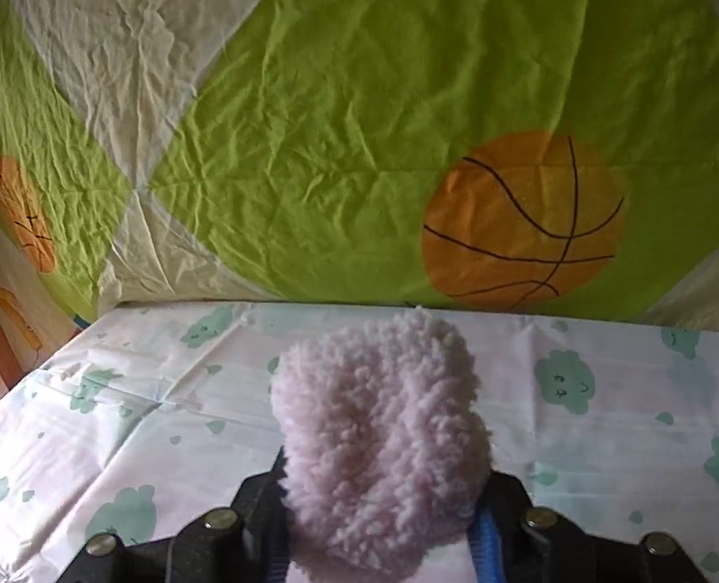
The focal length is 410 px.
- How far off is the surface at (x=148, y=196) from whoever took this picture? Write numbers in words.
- three hundred thirty millimetres
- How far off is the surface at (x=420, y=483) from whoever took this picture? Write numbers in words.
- eighty millimetres
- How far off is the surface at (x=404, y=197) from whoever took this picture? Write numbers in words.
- two hundred seventy-eight millimetres
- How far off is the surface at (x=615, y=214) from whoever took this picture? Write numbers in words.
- two hundred forty-three millimetres
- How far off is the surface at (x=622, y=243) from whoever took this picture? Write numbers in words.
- two hundred fifty-five millimetres
